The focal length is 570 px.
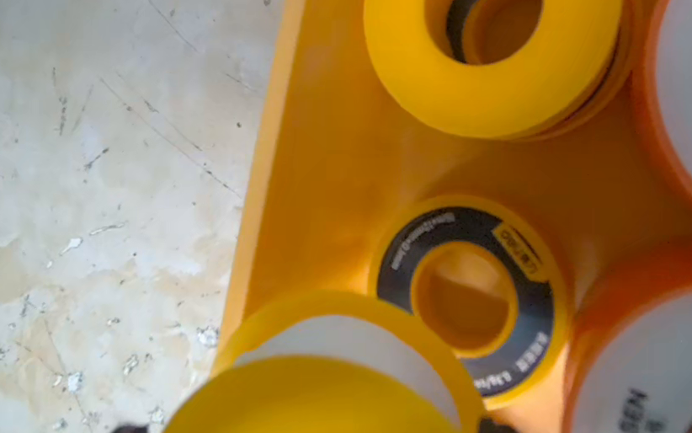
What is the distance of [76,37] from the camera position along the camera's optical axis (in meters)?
0.237

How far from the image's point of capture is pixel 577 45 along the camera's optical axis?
0.125 meters

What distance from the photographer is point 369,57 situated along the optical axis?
0.152 meters

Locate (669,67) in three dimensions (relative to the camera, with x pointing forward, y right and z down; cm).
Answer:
(11.3, 6.2, -2.7)

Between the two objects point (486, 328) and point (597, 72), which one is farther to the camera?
point (486, 328)

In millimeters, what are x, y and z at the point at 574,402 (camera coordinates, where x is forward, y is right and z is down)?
(124, 45, 34)

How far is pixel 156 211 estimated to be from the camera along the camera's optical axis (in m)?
0.225

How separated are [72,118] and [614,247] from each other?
0.701 feet

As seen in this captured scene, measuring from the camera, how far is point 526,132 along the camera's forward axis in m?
0.134

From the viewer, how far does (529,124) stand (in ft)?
0.426

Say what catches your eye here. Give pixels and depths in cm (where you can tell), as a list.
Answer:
- plain yellow ring (494, 0)
- black-faced yellow spool (471, 291): 16.9 cm

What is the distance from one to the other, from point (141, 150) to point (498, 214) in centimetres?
14.5

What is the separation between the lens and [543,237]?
0.551ft

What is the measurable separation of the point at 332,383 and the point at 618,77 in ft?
0.347

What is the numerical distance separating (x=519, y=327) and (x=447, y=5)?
8.0cm

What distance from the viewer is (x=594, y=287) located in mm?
162

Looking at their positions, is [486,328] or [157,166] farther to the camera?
[157,166]
